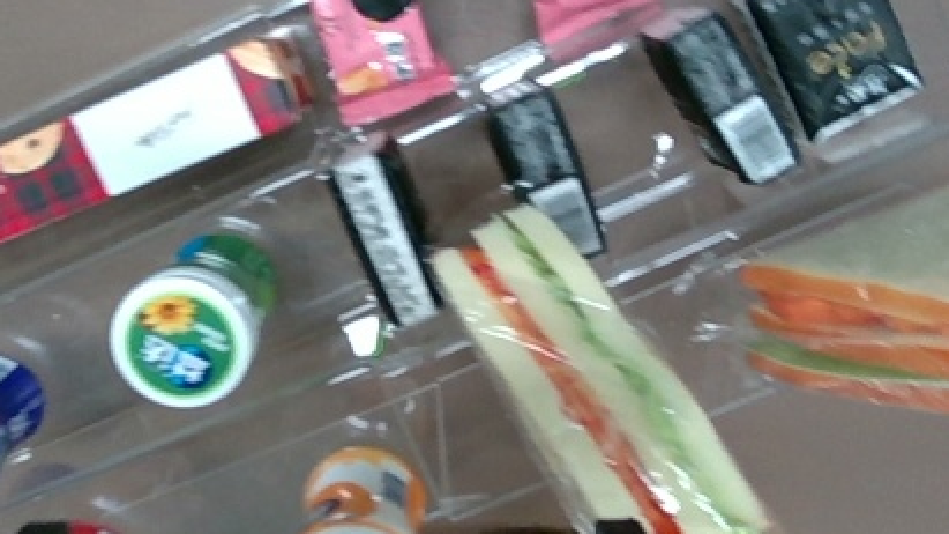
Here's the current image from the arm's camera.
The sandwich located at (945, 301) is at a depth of 264 millimeters.
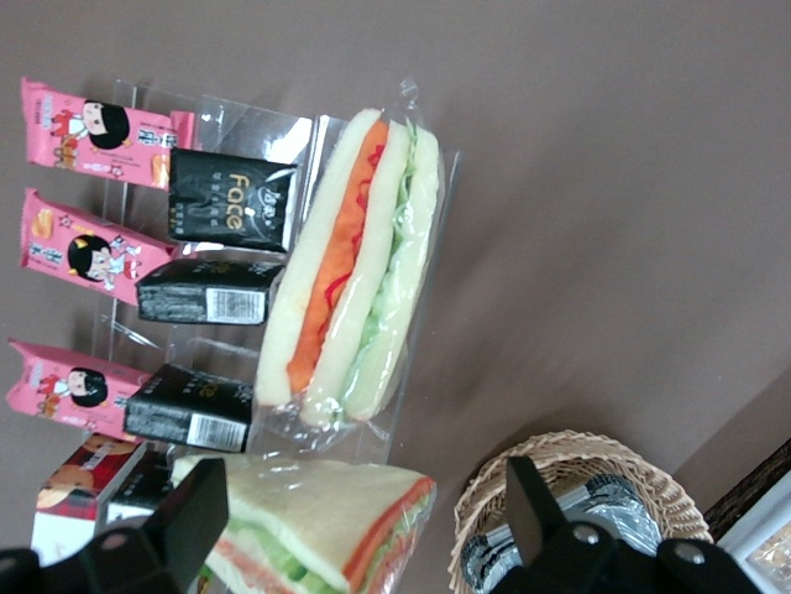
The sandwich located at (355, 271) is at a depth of 188 millimeters.
